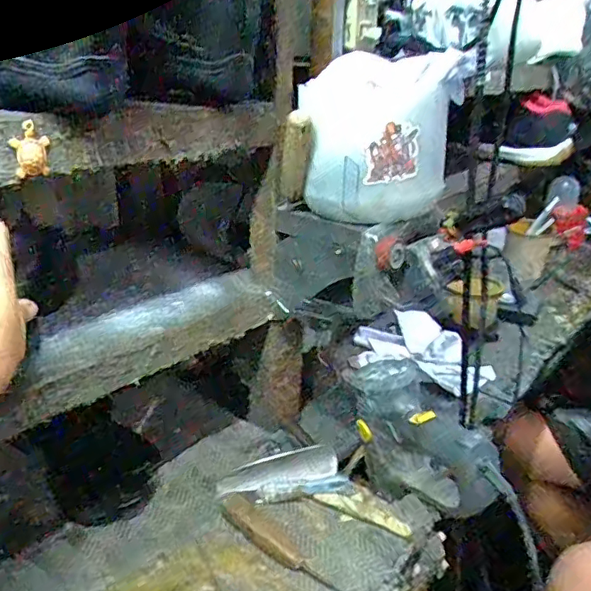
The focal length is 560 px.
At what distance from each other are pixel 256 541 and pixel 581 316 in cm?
80.9

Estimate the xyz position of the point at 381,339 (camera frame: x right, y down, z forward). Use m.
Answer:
(0.131, 0.067, 0.851)

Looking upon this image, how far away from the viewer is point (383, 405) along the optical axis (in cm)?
61.2

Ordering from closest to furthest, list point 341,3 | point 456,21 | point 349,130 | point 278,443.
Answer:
point 349,130 < point 341,3 < point 278,443 < point 456,21

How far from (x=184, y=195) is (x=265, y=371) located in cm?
23.3

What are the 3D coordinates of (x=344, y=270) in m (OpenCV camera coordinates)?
(0.049, -0.025, 0.559)

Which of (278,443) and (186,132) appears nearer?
(186,132)

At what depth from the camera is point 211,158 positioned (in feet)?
1.951

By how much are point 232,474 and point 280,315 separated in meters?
0.180

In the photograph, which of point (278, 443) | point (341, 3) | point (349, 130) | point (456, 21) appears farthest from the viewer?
point (456, 21)

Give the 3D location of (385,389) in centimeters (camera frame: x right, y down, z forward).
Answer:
(9.8, 10.2, 60.8)

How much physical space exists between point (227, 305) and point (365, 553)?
0.279m

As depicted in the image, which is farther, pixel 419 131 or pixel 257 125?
pixel 257 125

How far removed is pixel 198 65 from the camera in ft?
1.827

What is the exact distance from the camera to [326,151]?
520 millimetres

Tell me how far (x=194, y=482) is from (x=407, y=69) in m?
0.473

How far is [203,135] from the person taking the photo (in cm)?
58.7

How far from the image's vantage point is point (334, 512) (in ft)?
1.920

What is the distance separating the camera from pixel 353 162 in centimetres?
50.9

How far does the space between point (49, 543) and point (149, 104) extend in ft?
1.455

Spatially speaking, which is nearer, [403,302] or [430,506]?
[403,302]

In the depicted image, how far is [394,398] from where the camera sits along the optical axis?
1.981ft

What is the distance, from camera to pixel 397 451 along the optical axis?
0.615 metres
